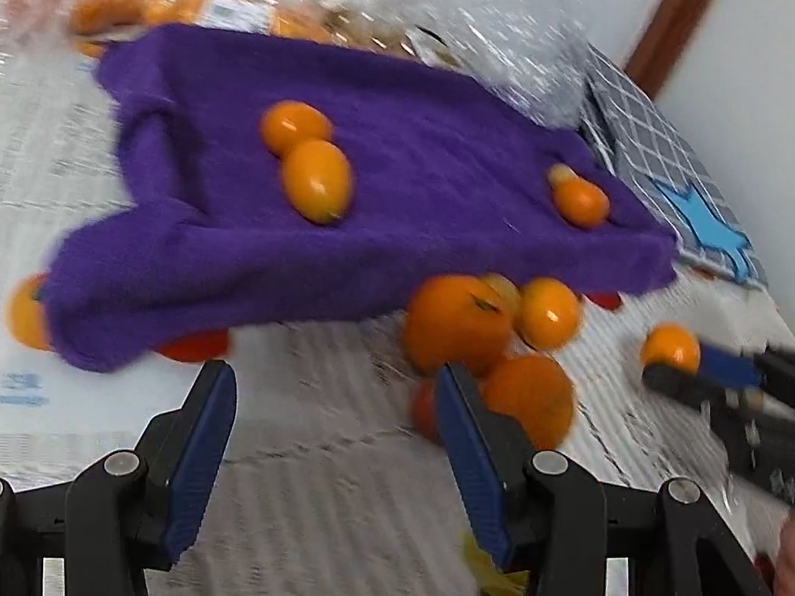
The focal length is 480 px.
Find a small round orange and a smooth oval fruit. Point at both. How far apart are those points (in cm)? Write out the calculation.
Small round orange: at (288, 124), depth: about 23.4 cm
Smooth oval fruit: at (319, 190), depth: about 20.7 cm
Difference in the image plane: about 4.1 cm
Depth difference = 23.4 - 20.7 = 2.7 cm
Distance = sqrt(difference in the image plane^2 + depth difference^2) = sqrt(4.1^2 + 2.7^2) = 4.9 cm
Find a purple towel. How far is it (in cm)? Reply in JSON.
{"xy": [211, 246], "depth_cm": 14.5}
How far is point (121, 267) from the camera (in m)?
0.132
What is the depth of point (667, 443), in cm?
18.7
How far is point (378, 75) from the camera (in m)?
0.349
